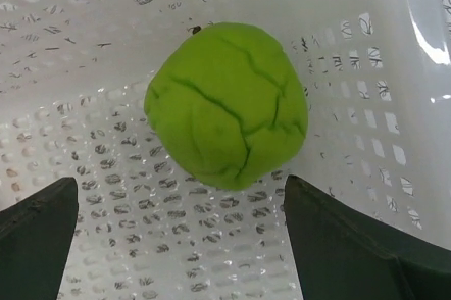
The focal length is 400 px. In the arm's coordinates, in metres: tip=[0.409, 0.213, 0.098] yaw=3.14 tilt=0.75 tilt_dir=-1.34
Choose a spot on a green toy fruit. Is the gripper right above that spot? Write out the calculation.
Green toy fruit: pixel (226, 103)
Spot straight below the gripper: (189, 176)
Error right in the image ≈ 0.016 m
Error up in the image ≈ 0.031 m
Image right, in the arm's axes = (cos(yaw), sin(yaw)) = (cos(3.14), sin(3.14)) = (-1.000, 0.002)
Image up, in the arm's axes = (-sin(yaw), cos(yaw)) = (-0.002, -1.000)
Move = error right × image right + error up × image up = 0.016 × (-1.000, 0.002) + 0.031 × (-0.002, -1.000) = (-0.016, -0.031) m
Target = tip + move = (0.409, 0.213) + (-0.016, -0.031) = (0.393, 0.182) m
Distance to move = √((-0.016)² + (-0.031)²) = 0.035 m
Lined up (within 0.02 m)? 0.035 ≥ 0.02, so no
